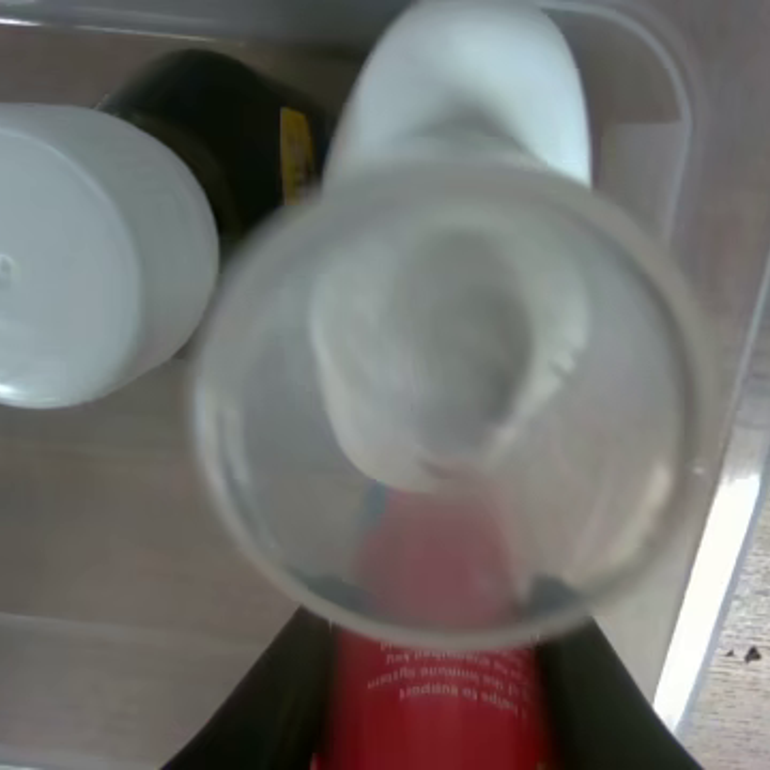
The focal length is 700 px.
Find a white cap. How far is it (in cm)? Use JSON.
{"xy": [41, 225], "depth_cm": 6.5}
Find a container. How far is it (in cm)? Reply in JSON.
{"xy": [5, 610], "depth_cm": 22.8}
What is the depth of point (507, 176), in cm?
6.7
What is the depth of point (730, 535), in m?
0.204
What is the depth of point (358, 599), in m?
0.075
